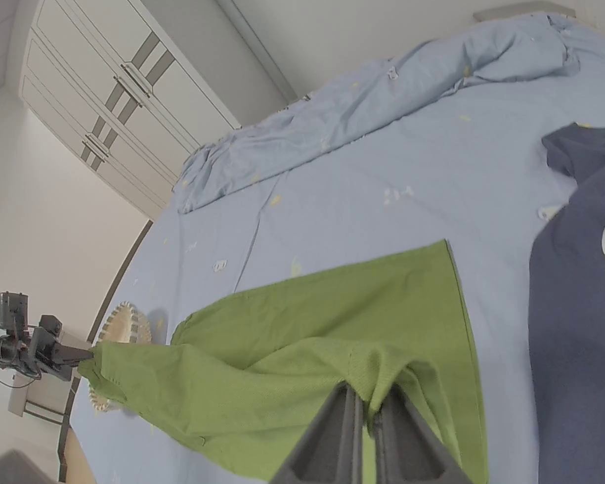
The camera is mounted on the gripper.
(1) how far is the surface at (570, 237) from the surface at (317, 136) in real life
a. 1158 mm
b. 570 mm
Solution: b. 570 mm
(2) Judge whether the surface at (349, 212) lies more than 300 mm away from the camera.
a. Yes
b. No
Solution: a. Yes
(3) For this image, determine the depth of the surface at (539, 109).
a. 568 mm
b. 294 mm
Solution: b. 294 mm
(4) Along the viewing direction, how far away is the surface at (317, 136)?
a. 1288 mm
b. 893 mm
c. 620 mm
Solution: c. 620 mm
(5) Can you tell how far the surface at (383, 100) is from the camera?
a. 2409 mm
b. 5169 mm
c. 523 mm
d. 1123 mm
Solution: c. 523 mm
